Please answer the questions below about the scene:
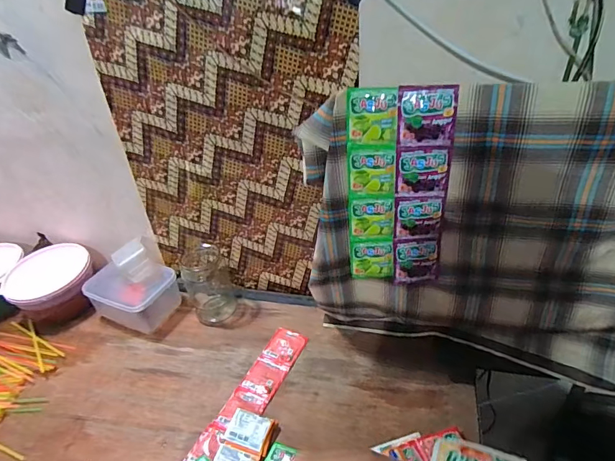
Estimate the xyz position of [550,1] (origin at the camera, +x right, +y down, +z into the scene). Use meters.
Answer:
(0.309, -0.292, 0.529)

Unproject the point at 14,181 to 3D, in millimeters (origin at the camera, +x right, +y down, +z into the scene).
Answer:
(-720, -120, 1017)

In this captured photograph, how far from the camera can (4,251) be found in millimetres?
1052

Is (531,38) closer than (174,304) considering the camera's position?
Yes

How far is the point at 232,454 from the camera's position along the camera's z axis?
669 millimetres

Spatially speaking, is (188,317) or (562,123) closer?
(562,123)

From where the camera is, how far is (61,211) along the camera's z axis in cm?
103.6

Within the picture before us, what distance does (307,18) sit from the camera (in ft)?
2.008

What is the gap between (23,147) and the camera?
93.9cm

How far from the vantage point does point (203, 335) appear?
3.002 feet

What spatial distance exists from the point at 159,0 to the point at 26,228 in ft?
2.577

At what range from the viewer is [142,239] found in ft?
3.221

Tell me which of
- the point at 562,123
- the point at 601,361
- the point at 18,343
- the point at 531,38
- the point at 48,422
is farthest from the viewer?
the point at 18,343

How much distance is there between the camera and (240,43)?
655mm

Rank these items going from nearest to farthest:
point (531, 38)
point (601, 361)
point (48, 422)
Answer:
point (531, 38) < point (601, 361) < point (48, 422)

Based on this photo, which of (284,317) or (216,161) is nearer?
(216,161)

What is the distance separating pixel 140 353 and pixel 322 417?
0.424 metres

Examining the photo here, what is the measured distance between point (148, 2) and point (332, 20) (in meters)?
0.301

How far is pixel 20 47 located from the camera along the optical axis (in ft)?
2.563

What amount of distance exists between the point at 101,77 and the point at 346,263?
55.7 cm

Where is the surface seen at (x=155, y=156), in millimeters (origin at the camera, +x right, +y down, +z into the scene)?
(-306, -148, 834)

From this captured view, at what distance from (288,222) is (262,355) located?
274 millimetres

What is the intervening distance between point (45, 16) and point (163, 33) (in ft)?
0.742
